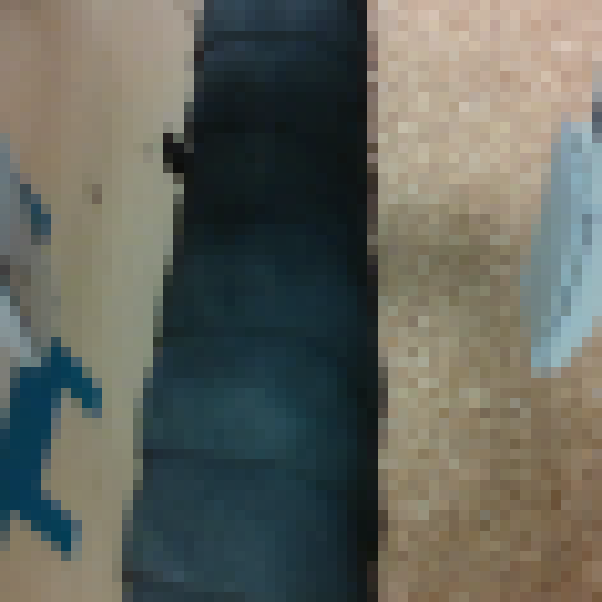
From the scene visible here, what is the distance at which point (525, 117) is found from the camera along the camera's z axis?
0.335 m

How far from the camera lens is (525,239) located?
1.037 ft

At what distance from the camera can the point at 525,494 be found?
280mm

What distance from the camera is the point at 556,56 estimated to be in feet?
1.128

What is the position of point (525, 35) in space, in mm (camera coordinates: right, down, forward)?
(73, -87, 352)

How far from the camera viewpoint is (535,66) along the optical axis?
1.127 feet

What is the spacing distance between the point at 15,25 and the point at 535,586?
0.581 ft

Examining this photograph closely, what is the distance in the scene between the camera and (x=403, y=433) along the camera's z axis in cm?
29.7

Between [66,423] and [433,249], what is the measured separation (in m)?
0.154

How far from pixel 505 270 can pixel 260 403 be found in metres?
0.208

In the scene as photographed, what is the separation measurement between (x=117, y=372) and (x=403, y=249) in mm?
129

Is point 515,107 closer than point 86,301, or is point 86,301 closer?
point 86,301

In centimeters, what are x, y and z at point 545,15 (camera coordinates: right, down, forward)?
(8.1, -9.4, 35.5)

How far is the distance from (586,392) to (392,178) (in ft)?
0.299

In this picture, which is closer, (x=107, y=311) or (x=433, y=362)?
(x=107, y=311)

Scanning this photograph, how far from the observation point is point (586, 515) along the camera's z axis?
0.893ft

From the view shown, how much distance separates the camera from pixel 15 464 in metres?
0.180

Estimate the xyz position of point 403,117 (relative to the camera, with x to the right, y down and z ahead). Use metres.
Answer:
(0.033, -0.060, 0.347)

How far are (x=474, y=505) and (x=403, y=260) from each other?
0.257 feet

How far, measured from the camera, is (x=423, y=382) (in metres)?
0.304
